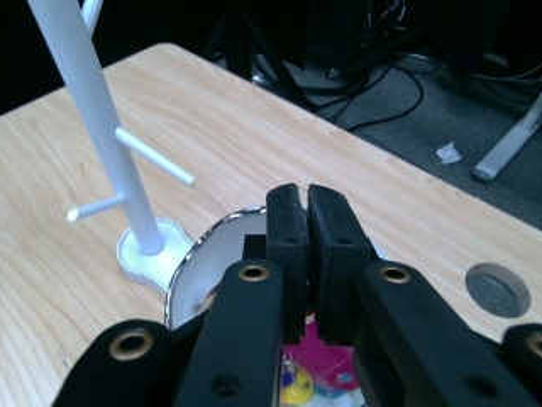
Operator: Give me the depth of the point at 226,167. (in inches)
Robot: about 15.5 inches
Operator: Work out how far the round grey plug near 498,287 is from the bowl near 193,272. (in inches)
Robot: about 10.2 inches
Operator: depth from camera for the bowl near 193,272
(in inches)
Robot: about 8.8 inches
